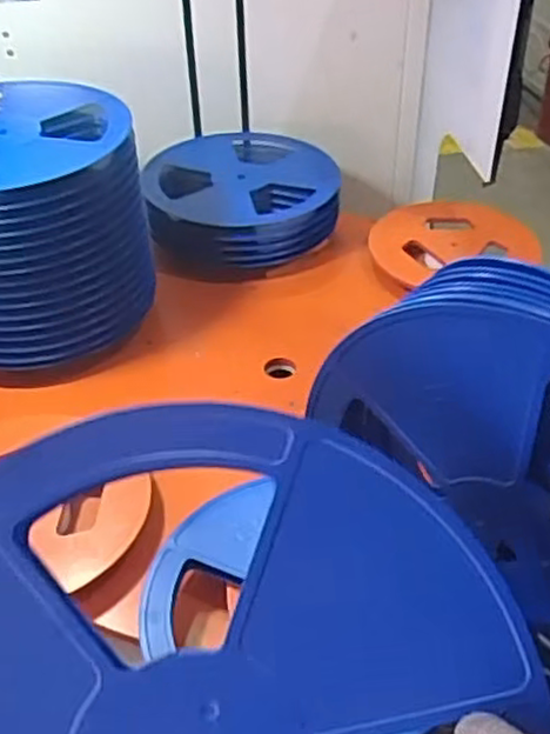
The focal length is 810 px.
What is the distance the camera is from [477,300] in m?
0.439

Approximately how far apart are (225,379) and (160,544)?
31.7cm

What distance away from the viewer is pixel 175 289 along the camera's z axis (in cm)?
121.5

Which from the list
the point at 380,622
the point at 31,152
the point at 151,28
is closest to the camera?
the point at 380,622

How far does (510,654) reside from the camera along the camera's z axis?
1.175ft

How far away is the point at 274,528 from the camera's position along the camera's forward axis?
37.5 cm

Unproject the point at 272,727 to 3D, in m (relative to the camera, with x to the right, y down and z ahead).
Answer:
(-0.001, 0.158, 0.354)

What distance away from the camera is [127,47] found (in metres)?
1.342

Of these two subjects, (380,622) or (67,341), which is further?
(67,341)

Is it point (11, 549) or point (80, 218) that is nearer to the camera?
point (11, 549)

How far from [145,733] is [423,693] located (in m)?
0.125

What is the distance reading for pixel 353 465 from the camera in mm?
378

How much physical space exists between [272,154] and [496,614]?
42.79 inches

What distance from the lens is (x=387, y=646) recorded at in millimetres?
366

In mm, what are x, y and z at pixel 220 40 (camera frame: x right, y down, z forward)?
(-90, -554, 1386)

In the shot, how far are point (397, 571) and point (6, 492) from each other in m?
0.184

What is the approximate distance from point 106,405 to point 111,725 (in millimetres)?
716

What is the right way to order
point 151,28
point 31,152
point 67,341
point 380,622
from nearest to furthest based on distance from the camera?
point 380,622 → point 31,152 → point 67,341 → point 151,28

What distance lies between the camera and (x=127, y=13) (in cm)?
131.5

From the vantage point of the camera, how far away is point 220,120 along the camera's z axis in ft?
4.888

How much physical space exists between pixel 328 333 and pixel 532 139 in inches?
73.29

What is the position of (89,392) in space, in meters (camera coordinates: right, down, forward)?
(-0.237, 0.032, 1.057)
